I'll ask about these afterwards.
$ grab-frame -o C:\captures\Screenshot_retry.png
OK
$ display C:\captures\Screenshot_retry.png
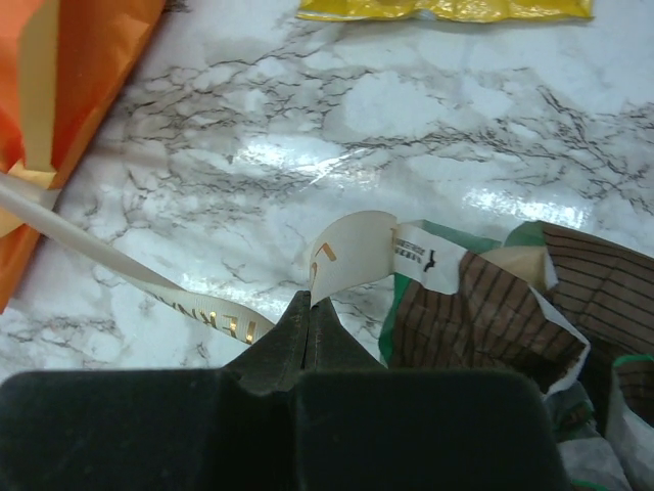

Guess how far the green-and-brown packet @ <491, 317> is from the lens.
12.9 cm
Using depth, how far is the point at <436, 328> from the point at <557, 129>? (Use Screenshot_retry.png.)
17.2 cm
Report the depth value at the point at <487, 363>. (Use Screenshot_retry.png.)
13.4 cm
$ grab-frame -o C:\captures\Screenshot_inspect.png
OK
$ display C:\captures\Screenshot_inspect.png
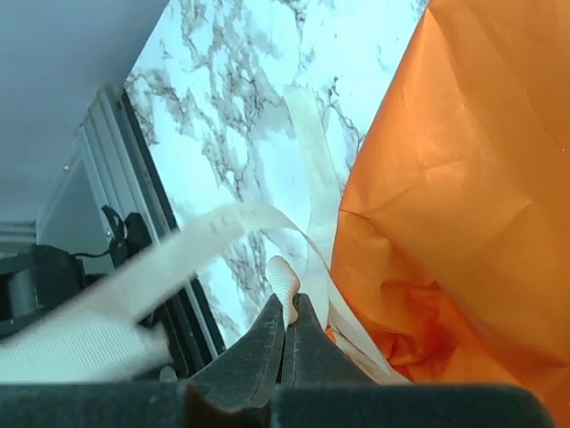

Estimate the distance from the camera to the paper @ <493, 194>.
13.8 cm
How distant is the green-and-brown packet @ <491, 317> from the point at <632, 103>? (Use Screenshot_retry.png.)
19.3 cm
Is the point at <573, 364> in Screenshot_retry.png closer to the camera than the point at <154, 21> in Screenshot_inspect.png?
yes
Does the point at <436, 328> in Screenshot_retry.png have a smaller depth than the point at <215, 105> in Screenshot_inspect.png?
yes
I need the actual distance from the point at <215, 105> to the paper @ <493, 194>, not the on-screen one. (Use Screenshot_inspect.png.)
34.0 cm
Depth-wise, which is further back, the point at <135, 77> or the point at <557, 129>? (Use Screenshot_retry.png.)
the point at <135, 77>
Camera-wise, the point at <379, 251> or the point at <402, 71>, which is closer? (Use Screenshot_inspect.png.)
the point at <402, 71>
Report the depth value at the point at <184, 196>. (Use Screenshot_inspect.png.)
46.3 cm
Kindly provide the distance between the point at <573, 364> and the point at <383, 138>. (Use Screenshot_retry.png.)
18.9 cm
